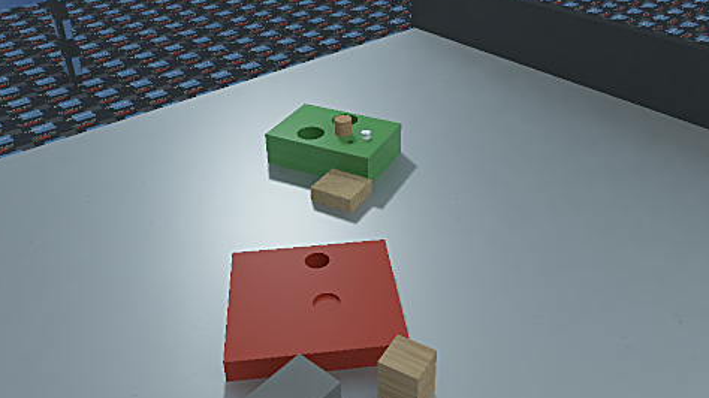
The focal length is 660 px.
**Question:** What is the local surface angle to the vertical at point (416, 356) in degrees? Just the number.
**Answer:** 90

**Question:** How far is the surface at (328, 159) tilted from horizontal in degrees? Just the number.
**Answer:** 90

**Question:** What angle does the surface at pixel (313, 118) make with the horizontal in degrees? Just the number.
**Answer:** 0

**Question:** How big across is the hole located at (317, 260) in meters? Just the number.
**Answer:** 0.028

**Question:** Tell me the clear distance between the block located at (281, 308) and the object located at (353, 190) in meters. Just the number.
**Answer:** 0.094

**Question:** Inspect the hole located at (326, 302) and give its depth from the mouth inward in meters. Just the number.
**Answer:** 0.004

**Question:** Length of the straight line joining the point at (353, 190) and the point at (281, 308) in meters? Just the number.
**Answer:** 0.236

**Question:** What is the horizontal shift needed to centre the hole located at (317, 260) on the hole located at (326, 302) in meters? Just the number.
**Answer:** 0.070

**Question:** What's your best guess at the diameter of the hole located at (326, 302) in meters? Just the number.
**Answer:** 0.029

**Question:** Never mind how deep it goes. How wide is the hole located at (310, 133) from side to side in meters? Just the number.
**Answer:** 0.041

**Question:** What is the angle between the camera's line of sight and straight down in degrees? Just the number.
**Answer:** 56

